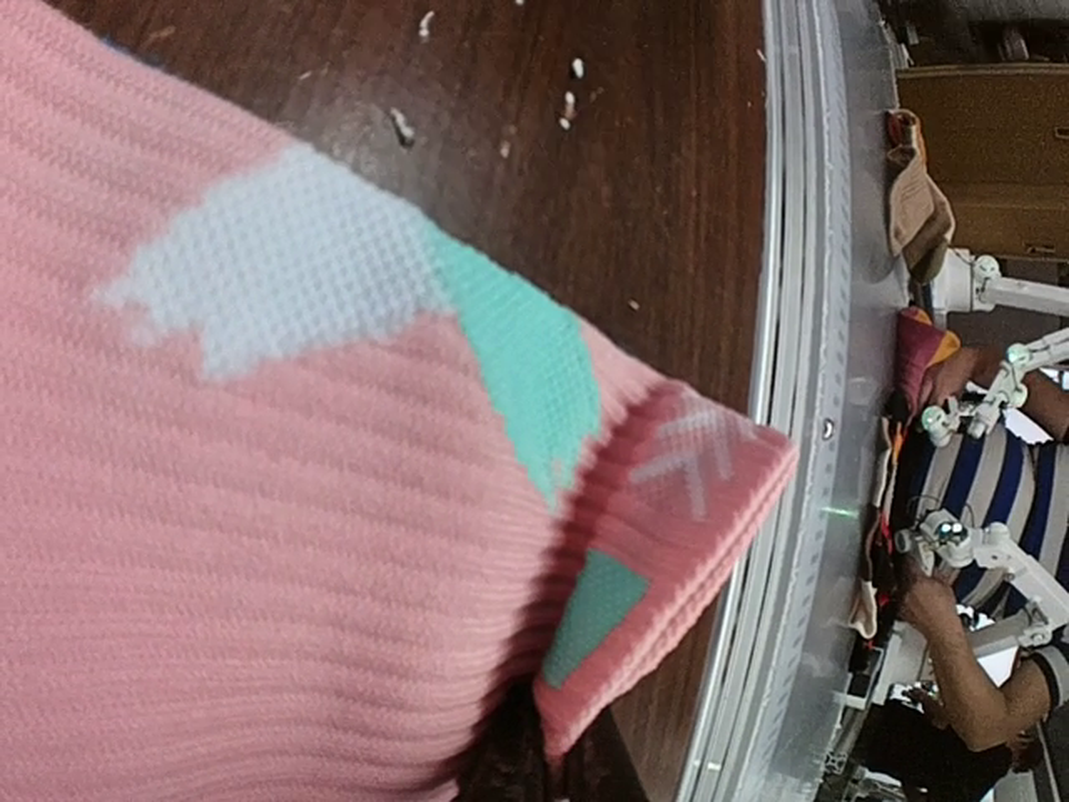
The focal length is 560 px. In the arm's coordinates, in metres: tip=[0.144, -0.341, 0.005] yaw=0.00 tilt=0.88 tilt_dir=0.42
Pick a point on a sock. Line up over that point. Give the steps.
Sock: at (336, 485)
Spot straight below the gripper: (555, 709)
Gap right in the image ~ -0.039 m
Gap up in the image ~ 0.050 m
Image right, in the arm's axes = (cos(yaw), sin(yaw)) = (cos(0.00), sin(0.00)) = (1.000, 0.000)
Image up, in the arm's axes = (-sin(yaw), cos(yaw)) = (0.000, 1.000)
Move = gap right * image right + gap up * image up = -0.039 * (1.000, 0.000) + 0.050 * (0.000, 1.000) = (-0.039, 0.050) m
New position = tip + move = (0.144, -0.341) + (-0.039, 0.050) = (0.105, -0.291) m
Distance to move = sqrt((-0.039)**2 + 0.050**2) = 0.063 m
Lined up before the move (within 0.02 m)? 0.063 >= 0.02, so no
